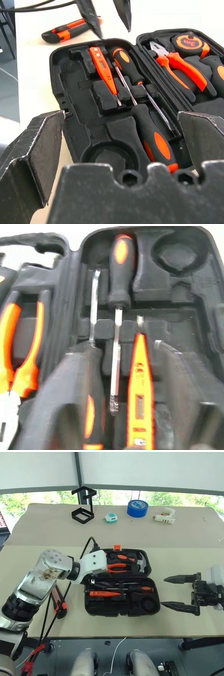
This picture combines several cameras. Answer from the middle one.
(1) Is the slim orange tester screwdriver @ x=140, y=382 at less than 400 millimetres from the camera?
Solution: Yes
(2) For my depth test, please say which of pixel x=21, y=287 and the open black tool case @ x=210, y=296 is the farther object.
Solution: pixel x=21, y=287
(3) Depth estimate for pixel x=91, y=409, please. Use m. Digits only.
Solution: 0.146
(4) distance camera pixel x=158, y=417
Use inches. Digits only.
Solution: 5.8
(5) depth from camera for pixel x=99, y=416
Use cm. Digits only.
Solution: 15.0
